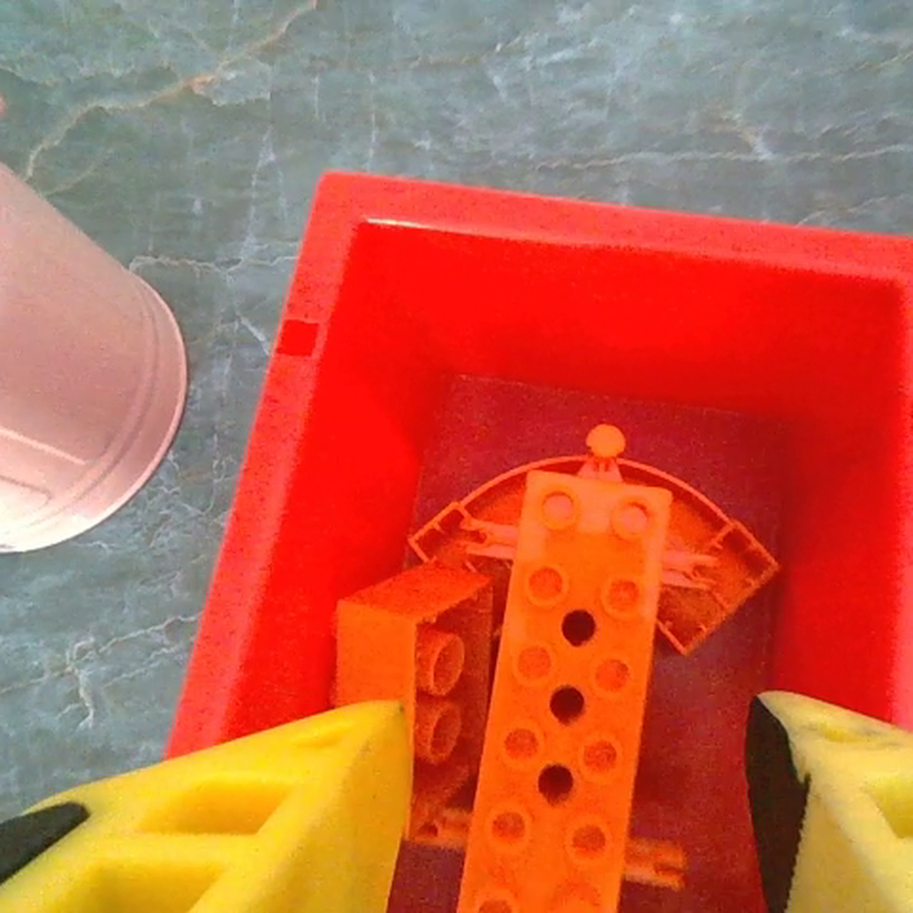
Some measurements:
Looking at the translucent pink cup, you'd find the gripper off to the right in this shot.
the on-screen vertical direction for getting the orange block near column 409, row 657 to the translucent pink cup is up
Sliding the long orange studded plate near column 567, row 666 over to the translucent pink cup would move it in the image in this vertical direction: up.
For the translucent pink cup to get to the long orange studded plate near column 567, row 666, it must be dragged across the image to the right.
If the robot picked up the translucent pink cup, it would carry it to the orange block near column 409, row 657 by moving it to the right in the frame.
